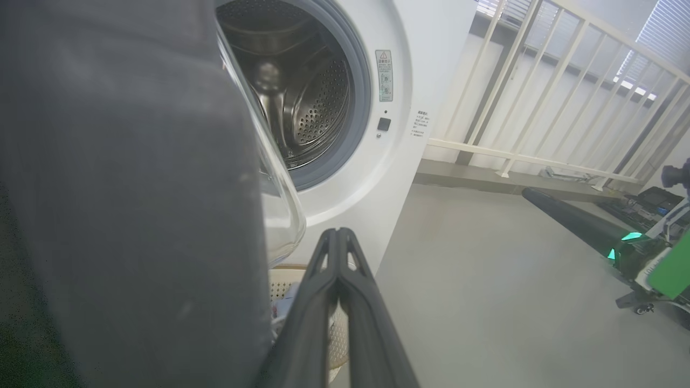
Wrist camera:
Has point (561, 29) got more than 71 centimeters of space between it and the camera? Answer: Yes
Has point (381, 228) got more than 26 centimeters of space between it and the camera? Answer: Yes
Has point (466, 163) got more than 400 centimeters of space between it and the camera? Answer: No
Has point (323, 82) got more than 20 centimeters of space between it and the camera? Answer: Yes
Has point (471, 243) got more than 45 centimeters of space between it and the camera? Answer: Yes
